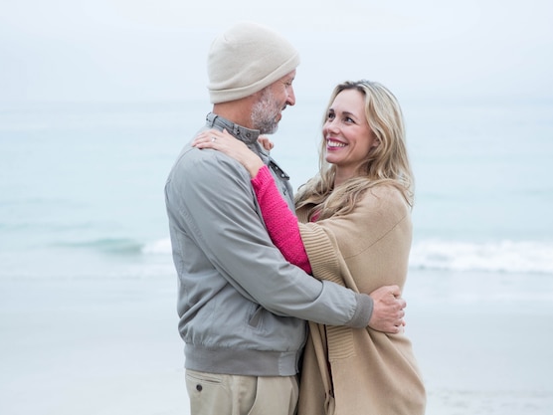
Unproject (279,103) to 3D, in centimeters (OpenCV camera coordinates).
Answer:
(1, -33, 260)

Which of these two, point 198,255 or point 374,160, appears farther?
point 374,160

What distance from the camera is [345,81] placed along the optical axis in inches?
116

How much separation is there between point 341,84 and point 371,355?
98 centimetres

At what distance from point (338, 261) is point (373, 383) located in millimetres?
465

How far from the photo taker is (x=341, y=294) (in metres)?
2.53

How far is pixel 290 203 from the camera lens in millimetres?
2776

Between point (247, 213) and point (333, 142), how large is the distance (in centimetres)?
64

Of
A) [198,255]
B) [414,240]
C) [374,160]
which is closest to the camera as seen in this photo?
[198,255]

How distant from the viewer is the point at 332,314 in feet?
8.14

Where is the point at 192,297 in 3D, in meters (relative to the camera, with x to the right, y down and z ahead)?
(-0.26, 0.27, 2.50)

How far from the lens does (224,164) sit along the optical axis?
240 centimetres

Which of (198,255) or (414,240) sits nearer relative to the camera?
(198,255)

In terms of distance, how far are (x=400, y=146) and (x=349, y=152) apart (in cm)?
18

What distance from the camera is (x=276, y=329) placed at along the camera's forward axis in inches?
98.2

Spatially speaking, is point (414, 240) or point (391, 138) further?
point (414, 240)

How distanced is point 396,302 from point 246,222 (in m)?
0.63

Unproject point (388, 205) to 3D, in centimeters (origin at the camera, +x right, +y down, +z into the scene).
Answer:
(37, -1, 268)

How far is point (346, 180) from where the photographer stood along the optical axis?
293 centimetres

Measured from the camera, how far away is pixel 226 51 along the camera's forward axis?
8.29 ft

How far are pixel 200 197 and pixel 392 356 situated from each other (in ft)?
2.92

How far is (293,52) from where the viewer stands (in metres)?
2.61

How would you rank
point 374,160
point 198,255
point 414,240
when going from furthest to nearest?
point 414,240 → point 374,160 → point 198,255
